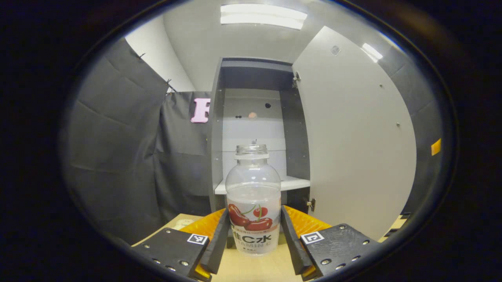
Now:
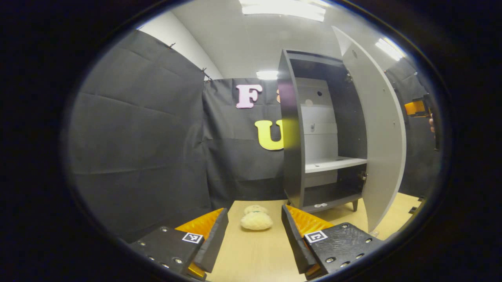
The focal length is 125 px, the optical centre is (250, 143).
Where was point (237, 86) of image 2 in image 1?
[196, 99]
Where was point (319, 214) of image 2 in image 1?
hidden
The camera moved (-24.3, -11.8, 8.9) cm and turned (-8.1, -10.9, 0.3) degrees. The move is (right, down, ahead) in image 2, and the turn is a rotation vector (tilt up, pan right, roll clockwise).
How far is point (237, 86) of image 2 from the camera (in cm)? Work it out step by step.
In image 1: (196, 99)
Lens distortion: too large to triangulate
Depth ~ 118.4 cm
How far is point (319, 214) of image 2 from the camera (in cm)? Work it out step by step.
In image 1: hidden, so can't triangulate
Depth ~ 51.1 cm
